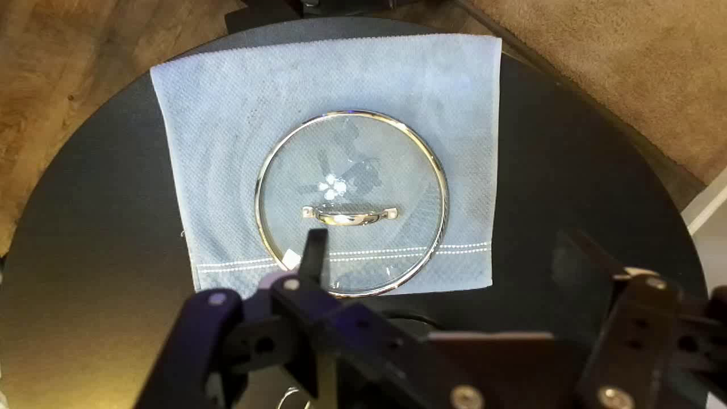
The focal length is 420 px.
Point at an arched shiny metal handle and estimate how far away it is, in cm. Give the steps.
Position in the image: (331, 217)
Endpoints: (302, 215), (396, 217)
Apparent size = sqrt((396 - 302)^2 + (217 - 215)^2) = 94 px
True size: about 12.5 cm
Distance = focal length * true size / apparent size = 420 * 12.5 / 94 = 55.9 cm
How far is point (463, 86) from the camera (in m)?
0.52
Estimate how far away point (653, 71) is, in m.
1.09
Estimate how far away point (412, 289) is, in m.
0.58
